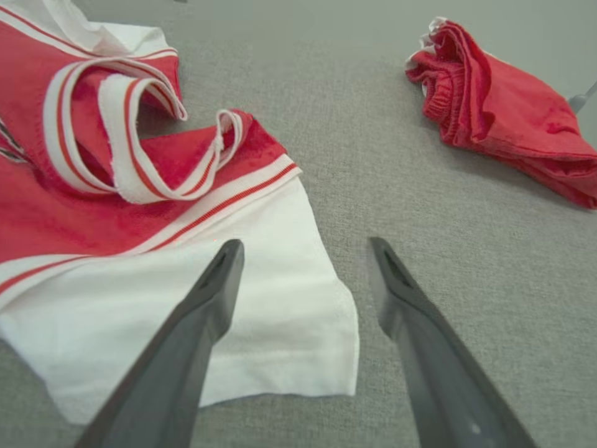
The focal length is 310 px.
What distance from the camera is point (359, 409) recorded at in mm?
132

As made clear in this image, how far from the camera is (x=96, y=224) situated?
14.2 centimetres

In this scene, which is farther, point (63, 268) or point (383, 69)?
point (383, 69)

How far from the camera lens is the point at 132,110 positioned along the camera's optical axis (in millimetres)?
127

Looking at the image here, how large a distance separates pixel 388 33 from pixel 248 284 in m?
0.698

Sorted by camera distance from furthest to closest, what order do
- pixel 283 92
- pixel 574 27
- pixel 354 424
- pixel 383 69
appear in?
pixel 574 27, pixel 383 69, pixel 283 92, pixel 354 424

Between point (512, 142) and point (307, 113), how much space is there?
14.0 cm

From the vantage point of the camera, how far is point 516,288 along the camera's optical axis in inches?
7.05

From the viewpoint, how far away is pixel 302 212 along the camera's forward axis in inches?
6.41

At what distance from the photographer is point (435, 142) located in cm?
24.2

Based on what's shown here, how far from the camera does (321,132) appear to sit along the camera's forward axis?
221mm

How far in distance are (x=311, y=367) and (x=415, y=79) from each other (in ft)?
0.897

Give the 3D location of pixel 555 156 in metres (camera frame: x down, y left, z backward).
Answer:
(-0.045, -0.172, -0.203)

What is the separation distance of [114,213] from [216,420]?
0.105m

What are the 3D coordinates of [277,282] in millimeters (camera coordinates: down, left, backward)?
(27, 10, -142)

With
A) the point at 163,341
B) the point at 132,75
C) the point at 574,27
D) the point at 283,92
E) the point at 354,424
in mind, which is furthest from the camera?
the point at 574,27

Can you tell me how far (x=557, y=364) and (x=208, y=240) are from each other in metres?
0.192

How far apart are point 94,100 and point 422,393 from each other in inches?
6.70

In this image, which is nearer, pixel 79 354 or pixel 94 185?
pixel 79 354

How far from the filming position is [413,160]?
224 mm

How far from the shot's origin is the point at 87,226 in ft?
0.455

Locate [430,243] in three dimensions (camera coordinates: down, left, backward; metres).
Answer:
(0.012, -0.078, -0.183)

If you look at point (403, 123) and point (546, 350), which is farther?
point (403, 123)
